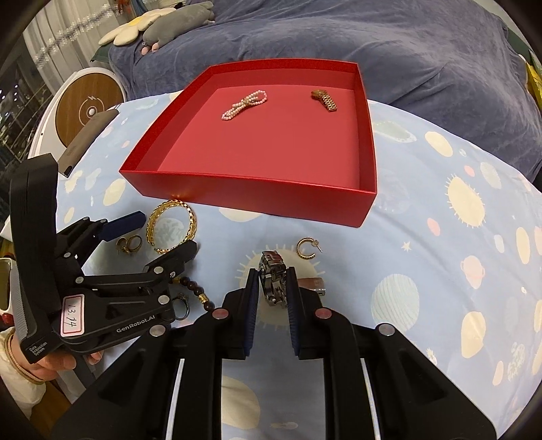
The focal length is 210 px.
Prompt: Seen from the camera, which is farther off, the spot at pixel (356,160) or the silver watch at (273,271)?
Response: The spot at pixel (356,160).

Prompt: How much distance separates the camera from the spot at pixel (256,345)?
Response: About 5.3 inches.

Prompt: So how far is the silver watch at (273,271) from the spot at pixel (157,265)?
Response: About 3.3 inches.

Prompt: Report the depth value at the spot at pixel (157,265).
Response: About 5.1 inches.

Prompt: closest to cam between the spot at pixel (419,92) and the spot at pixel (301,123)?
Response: The spot at pixel (301,123).

